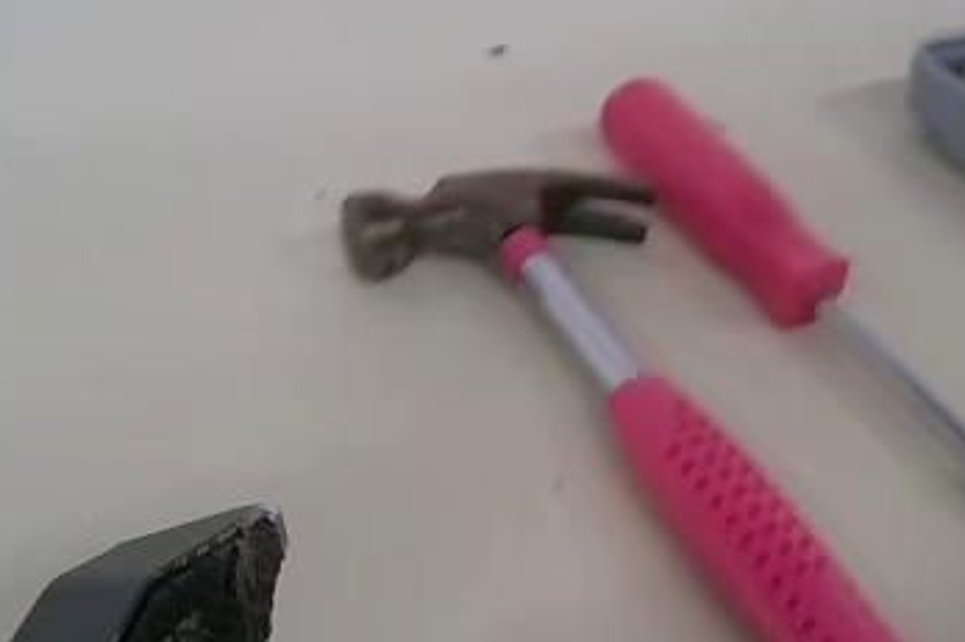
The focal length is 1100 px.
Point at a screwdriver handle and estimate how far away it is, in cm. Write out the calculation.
Pixel: (724, 201)
Endpoints: (688, 230), (751, 167)
Size in pixels = √((751 − 688)² + (230 − 167)²) = 89 px
Actual size ≈ 2.1 cm
Distance from the camera = focal length × actual size ÷ size in pixels = 1100 × 2.1 ÷ 89 = 26.0 cm
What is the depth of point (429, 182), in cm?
26.1
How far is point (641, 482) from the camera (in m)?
0.202
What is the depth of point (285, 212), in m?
0.246
